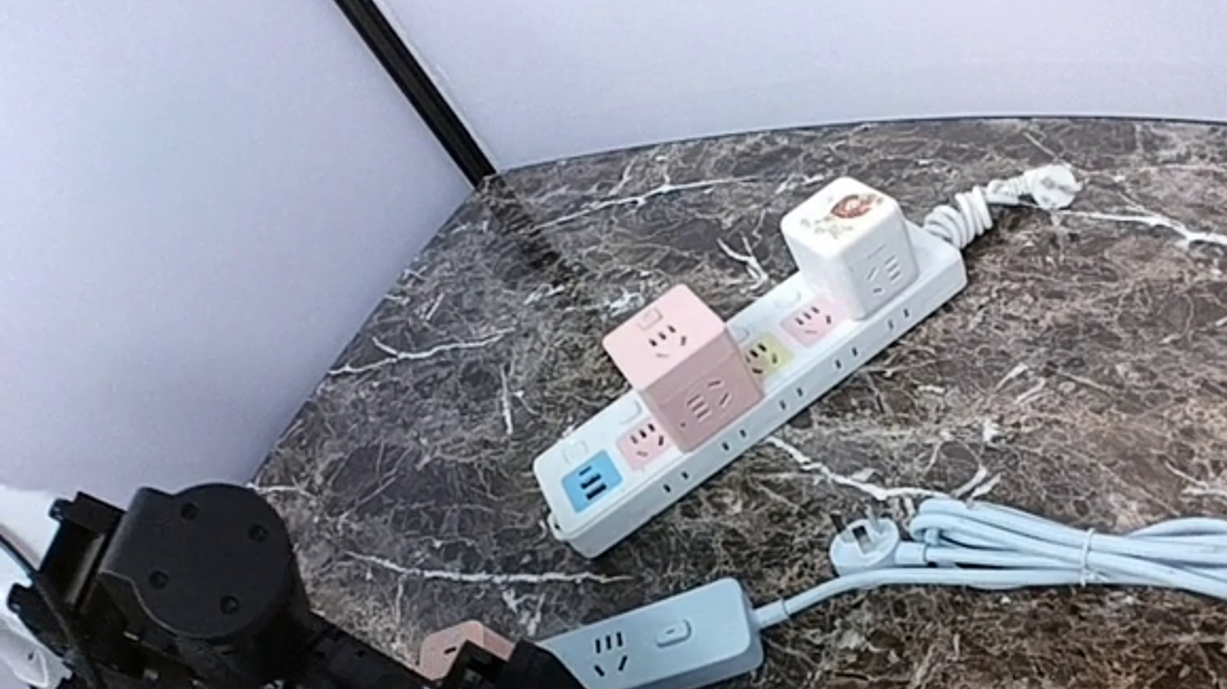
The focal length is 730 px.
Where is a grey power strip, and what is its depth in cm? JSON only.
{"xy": [681, 643], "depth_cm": 34.6}
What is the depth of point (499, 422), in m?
0.568
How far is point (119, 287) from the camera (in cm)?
61.6
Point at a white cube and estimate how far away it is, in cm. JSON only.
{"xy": [844, 234], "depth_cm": 37.6}
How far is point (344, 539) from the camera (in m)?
0.573
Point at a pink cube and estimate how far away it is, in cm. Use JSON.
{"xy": [674, 350], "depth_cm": 38.2}
